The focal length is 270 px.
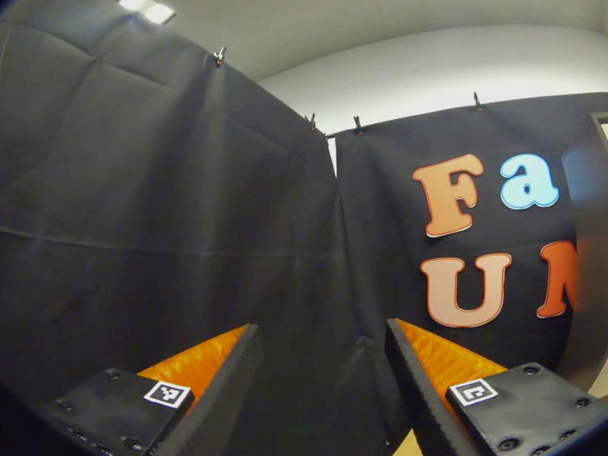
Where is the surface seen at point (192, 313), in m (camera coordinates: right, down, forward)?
(-0.231, 0.204, 0.496)

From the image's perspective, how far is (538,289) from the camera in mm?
649

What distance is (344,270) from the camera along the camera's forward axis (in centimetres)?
103.9

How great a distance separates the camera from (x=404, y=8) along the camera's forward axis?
1.370 meters

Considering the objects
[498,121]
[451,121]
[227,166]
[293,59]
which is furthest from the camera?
[293,59]

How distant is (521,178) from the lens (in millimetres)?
749

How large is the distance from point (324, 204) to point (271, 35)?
215.6cm

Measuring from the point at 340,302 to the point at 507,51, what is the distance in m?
2.319

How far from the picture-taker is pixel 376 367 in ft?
3.104

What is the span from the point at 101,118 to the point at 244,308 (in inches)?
22.06

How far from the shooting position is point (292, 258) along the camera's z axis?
81.4 centimetres

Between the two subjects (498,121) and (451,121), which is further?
(451,121)

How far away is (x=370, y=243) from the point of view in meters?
1.089

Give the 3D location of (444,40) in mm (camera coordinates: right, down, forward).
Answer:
(1171, -1773, 1488)

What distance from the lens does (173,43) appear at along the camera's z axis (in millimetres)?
445

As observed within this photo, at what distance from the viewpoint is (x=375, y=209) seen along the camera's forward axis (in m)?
1.118

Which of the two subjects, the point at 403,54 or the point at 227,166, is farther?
the point at 403,54

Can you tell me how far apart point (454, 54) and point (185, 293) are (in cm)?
241.0

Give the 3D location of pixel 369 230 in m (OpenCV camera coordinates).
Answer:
(0.274, 0.013, 1.103)

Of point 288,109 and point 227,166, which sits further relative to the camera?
point 288,109

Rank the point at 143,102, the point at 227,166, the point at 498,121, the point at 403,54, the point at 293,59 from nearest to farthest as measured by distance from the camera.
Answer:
the point at 143,102 < the point at 227,166 < the point at 498,121 < the point at 403,54 < the point at 293,59

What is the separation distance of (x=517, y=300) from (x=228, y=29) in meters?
2.990

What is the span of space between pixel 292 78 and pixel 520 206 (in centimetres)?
260.3
